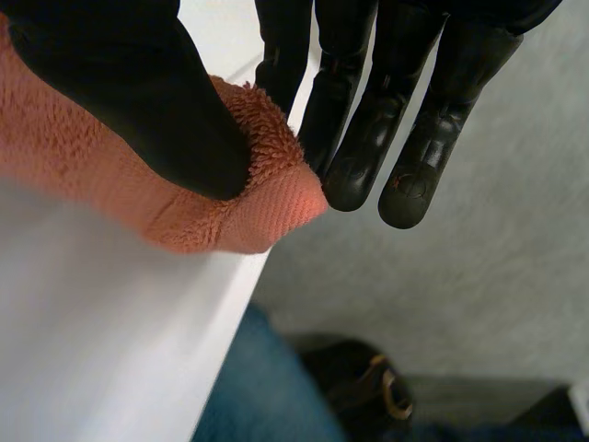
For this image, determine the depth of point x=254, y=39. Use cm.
45.3 cm

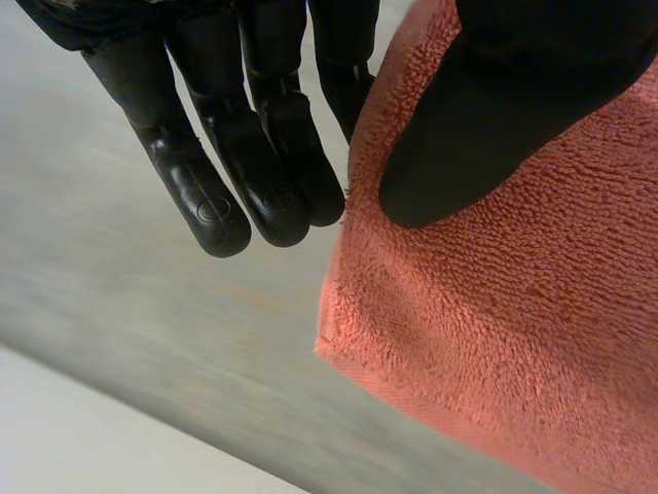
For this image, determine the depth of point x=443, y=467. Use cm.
54.1 cm

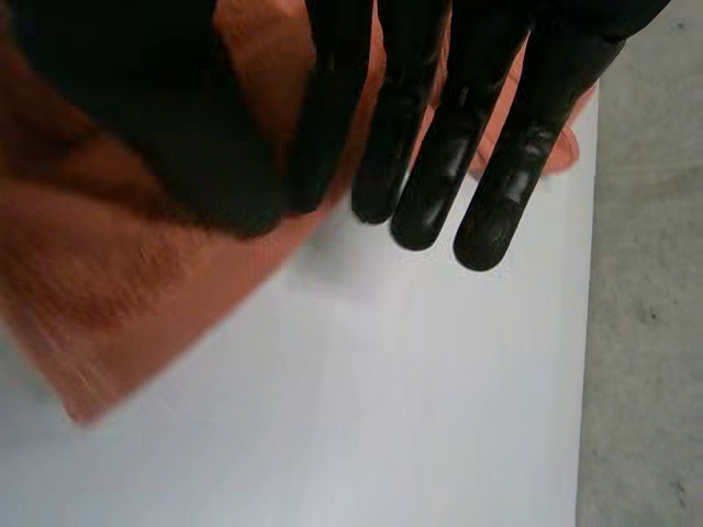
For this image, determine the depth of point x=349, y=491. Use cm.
20.3 cm

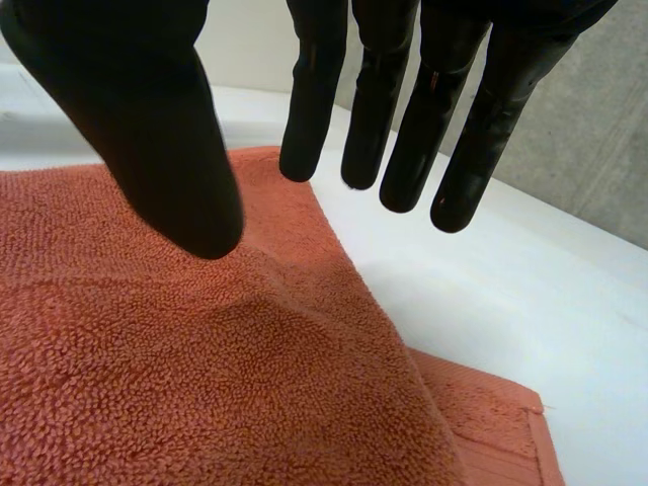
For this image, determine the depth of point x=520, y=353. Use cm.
22.7 cm

